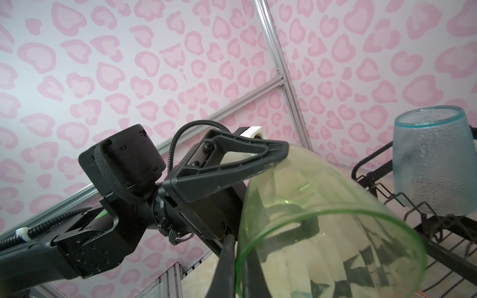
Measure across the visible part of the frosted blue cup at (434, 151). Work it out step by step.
Physical span ≈ 12.5 cm
Edges: (434, 106), (434, 211)
Span in the image = 211 − 106 = 105 px
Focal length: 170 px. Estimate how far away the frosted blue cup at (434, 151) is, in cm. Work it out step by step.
Distance = focal length × physical span / span in the image = 170 × 12.5 / 105 = 20.2 cm
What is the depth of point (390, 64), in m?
0.430
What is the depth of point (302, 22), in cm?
56.3
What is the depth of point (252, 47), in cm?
66.2
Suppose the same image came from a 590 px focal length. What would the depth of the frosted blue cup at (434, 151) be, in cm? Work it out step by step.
Distance = focal length × physical span / span in the image = 590 × 12.5 / 105 = 70.2 cm
